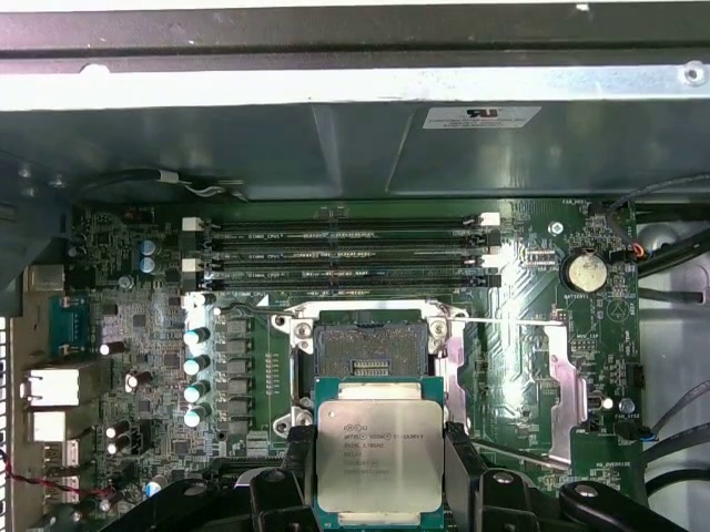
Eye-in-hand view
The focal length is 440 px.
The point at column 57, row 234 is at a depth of 0.19 meters.
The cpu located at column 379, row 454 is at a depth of 0.15 meters.
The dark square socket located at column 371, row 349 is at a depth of 0.23 meters.
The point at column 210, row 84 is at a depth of 0.08 meters.
